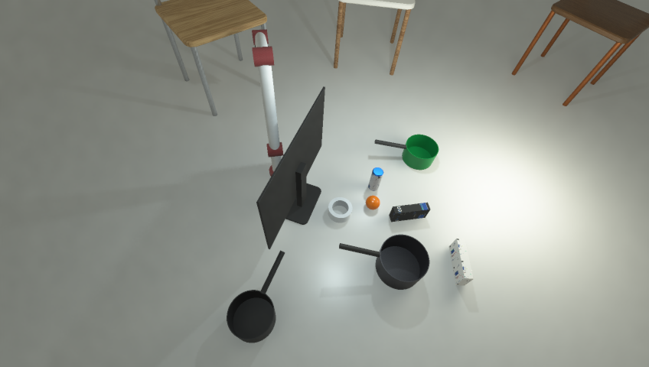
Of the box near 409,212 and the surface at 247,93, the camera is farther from the surface at 247,93.
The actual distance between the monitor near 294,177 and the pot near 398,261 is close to 1.9 feet.
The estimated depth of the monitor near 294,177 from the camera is 4.2 feet.
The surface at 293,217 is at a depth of 4.8 feet.
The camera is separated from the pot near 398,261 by 4.5 feet.
